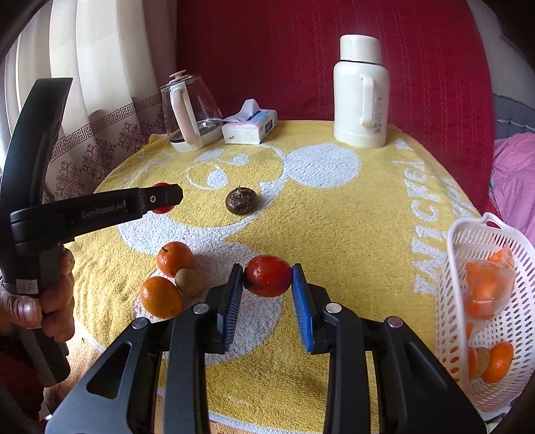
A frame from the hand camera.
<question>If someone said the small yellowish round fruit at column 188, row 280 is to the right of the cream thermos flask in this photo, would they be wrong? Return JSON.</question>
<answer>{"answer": "yes"}</answer>
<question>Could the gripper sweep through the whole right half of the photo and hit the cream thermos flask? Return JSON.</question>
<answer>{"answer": "yes"}</answer>
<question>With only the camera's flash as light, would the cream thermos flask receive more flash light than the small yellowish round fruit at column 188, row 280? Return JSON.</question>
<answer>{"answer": "no"}</answer>
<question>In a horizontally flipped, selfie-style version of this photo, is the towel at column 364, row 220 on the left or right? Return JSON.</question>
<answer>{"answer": "left"}</answer>
